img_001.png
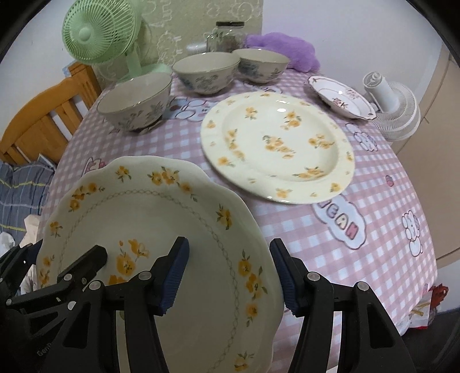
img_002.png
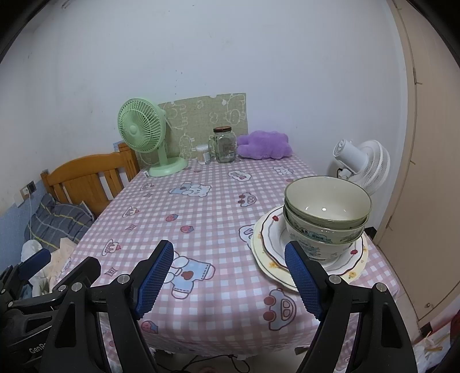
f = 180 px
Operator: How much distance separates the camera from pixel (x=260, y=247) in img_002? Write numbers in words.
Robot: twenty-six centimetres
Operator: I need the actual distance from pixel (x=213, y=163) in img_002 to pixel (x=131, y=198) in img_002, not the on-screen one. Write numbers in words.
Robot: thirty-five centimetres
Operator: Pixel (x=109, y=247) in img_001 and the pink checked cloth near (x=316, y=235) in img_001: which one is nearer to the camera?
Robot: pixel (x=109, y=247) in img_001
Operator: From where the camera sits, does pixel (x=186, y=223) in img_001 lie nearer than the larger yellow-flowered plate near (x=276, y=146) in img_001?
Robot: yes
